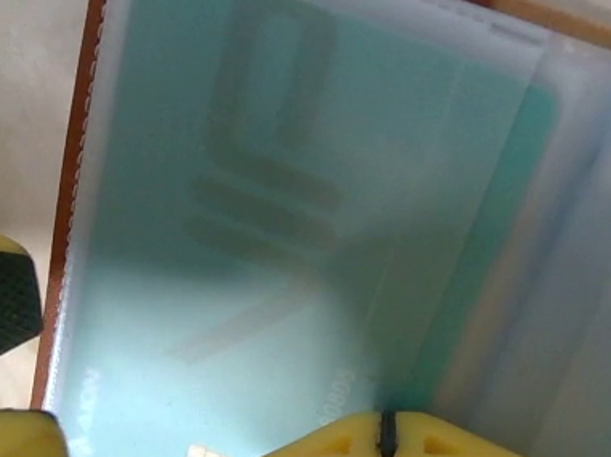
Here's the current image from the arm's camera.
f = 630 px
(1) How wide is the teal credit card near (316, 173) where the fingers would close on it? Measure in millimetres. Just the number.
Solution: 55
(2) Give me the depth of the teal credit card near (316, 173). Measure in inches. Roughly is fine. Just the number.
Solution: 3
